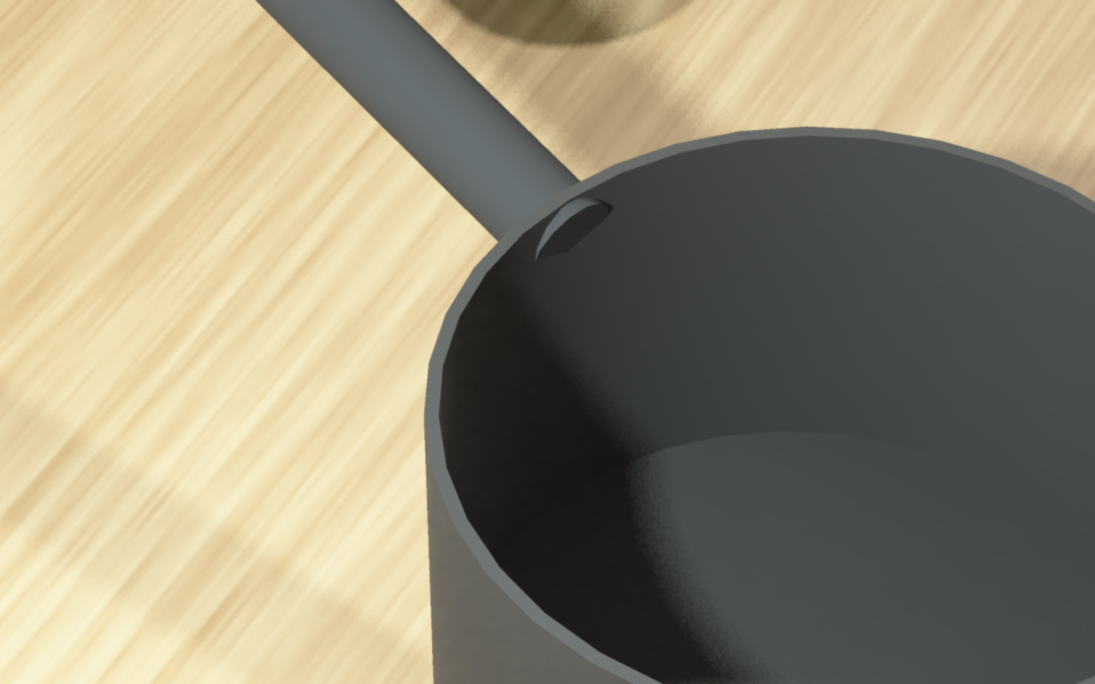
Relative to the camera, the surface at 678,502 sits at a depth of 0.920 m.
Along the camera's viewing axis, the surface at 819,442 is 0.935 m out.
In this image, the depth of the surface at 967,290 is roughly 0.895 m.
